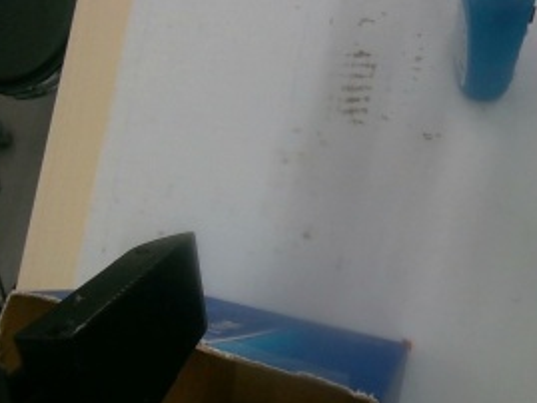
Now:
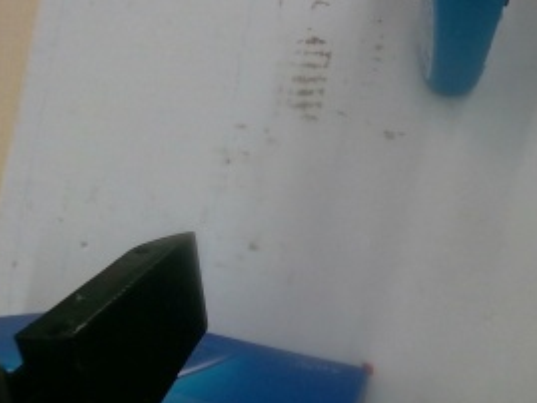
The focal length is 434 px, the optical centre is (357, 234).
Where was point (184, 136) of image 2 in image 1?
[247, 139]
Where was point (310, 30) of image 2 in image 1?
[357, 45]
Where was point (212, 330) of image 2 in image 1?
[270, 308]
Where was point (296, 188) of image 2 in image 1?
[344, 184]
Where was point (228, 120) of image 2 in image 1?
[285, 125]
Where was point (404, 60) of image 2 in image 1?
[441, 70]
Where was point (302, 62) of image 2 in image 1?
[350, 73]
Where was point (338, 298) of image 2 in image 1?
[381, 281]
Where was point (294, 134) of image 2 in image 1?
[343, 137]
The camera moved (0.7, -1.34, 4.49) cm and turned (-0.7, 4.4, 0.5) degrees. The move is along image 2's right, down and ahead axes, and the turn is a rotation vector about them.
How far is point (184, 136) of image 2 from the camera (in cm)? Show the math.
Same point in image 1: (247, 139)
Lens distortion: small
With the camera's turn undone = (247, 139) rotated by (0.7, -4.4, -0.5) degrees = (210, 132)
Parallax in x = 210 - 184 = 26 px
Pixels from centre = 210 - 357 = -147 px
Depth = (focal length * move right - pixels from centre * move ahead) / parallax = (434 * 0.7 - (-147) * 4.49) / 26 = (303.8 - (-660.03)) / 26 = 963.83 / 26 = 37.1 cm
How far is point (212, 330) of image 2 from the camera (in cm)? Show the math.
Same point in image 1: (270, 308)
Lens distortion: small
With the camera's turn undone = (270, 308) rotated by (0.7, -4.4, -0.5) degrees = (236, 305)
Parallax in y = 305 - 330 = -25 px
Pixels from centre = 305 - 234 = 71 px
Depth = (focal length * move down - pixels from centre * move ahead) / parallax = (434 * (-1.34) - 71 * 4.49) / (-25) = (-581.56 - 318.79) / (-25) = -900.35 / (-25) = 36.0 cm
